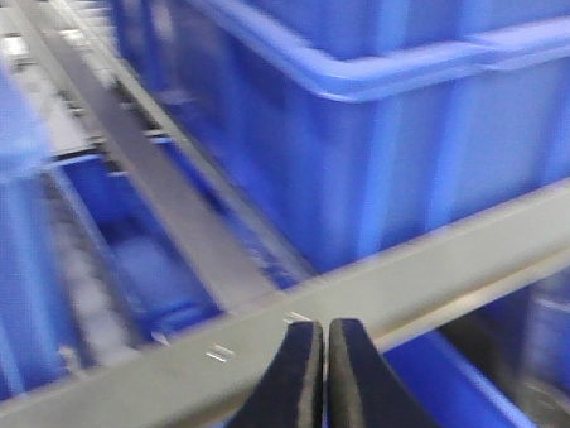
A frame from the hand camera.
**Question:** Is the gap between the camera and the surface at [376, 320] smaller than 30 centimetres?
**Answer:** nope

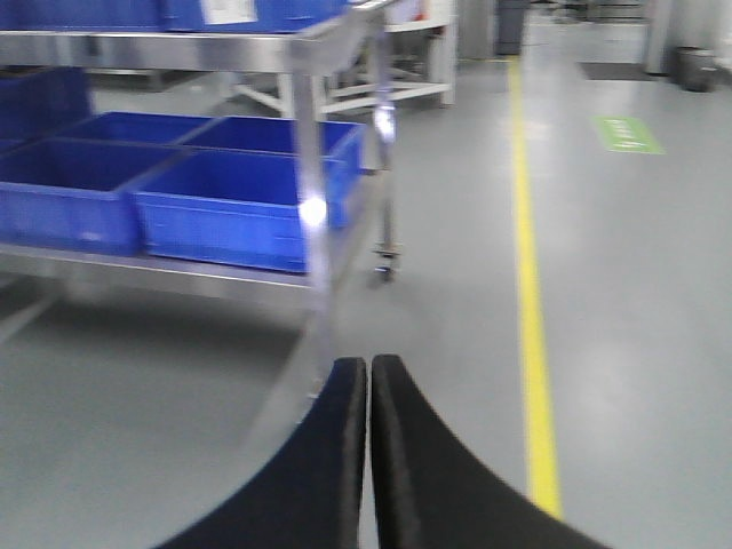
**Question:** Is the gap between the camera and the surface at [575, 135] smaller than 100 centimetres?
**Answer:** nope

